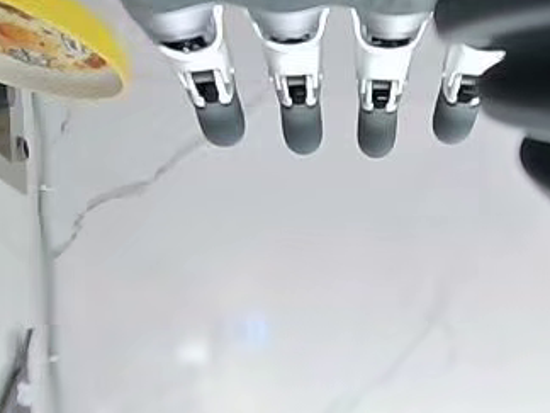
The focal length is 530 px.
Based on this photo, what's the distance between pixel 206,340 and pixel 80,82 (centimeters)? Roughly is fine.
40 cm.

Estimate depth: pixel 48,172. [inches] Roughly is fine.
27 in.

